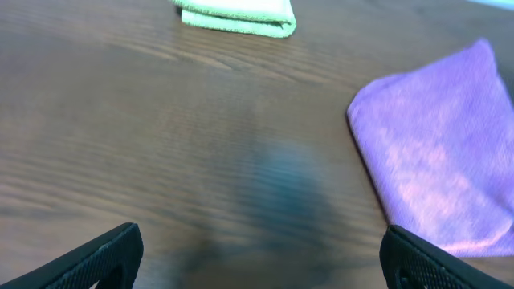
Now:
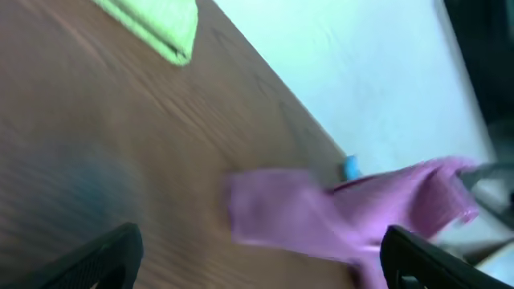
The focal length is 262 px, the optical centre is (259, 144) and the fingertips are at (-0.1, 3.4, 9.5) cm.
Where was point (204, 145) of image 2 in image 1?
[348, 94]
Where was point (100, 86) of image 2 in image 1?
[236, 87]
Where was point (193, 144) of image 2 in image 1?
[337, 97]
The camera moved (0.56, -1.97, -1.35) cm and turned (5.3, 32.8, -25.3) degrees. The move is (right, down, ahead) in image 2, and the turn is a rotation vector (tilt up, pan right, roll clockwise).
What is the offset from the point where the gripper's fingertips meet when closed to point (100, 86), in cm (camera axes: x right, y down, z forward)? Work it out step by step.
Same point in image 1: (236, 87)
Lens distortion: small
With the camera's turn undone = (236, 87) rotated by (-5.3, -32.8, 25.3) degrees = (95, 60)
Disparity in y = 60 - 86 = -26 px
Pixels from centre = 60 - 144 = -84 px
Depth = (focal length * move down - pixels from centre * move ahead) / disparity = (262 * (-1.97) - (-84) * (-1.35)) / (-26) = (-516.14 - 113.4) / (-26) = -629.54 / (-26) = 24.2 cm
Right of the camera: about -14.8 cm
Down from the camera: about -5.5 cm
Offset = (right, down, depth) - fingertips = (-14.8, -5.5, 24.2) - (-0.1, 3.4, 9.5) = (-14.7, -8.9, 14.7) cm
If I closed now, would that point be between the fingertips? no
